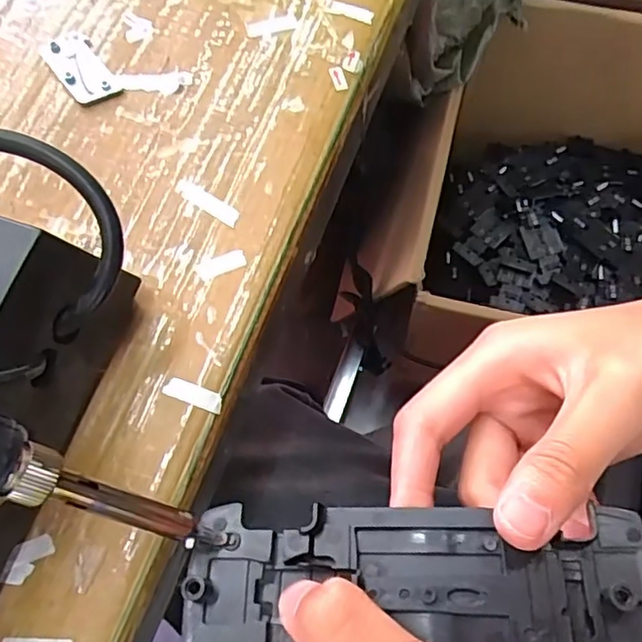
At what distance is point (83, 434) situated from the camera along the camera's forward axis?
7.40 inches

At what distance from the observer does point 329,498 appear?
1.228 ft

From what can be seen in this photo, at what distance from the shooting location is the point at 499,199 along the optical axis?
2.920ft

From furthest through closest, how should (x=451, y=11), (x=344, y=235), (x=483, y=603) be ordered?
(x=344, y=235) → (x=451, y=11) → (x=483, y=603)

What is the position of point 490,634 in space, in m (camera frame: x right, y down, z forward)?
(0.045, 0.084, 0.161)

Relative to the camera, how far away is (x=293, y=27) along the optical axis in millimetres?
241

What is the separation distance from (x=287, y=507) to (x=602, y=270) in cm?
63.5

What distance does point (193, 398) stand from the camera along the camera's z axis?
192 millimetres

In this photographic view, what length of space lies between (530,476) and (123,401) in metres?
0.12

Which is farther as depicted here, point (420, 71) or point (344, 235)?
point (344, 235)

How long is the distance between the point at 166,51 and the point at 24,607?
199 mm

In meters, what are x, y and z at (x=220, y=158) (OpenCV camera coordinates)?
(-0.037, -0.059, 0.220)

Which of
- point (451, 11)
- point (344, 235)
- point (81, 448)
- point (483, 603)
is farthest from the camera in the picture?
point (344, 235)

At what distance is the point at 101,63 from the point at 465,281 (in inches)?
28.30

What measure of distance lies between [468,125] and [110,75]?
0.81 metres

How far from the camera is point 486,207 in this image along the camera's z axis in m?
0.89

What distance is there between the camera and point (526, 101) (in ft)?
2.86

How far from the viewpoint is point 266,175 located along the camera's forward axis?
0.22 metres

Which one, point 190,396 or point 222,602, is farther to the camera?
point 190,396

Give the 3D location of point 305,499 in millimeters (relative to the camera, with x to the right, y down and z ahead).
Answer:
(-10, 111, 375)

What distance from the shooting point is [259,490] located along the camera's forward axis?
1.255 feet

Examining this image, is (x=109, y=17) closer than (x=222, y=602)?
No

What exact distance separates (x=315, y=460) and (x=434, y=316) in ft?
0.95
